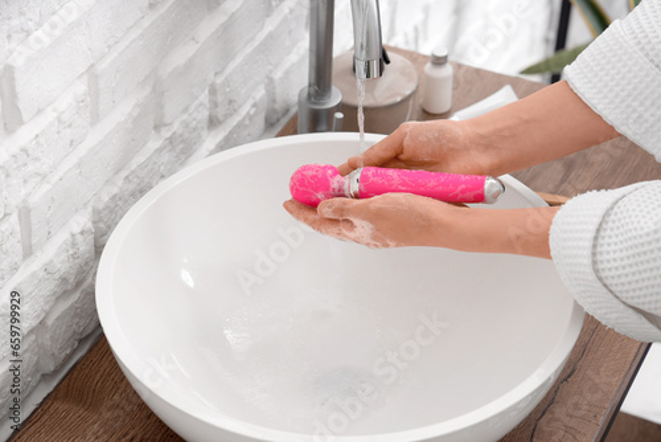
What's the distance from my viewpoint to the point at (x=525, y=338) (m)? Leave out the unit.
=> 1.20
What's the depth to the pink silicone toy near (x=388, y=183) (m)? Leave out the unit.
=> 1.18
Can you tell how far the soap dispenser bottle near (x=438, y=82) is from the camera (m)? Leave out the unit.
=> 1.52
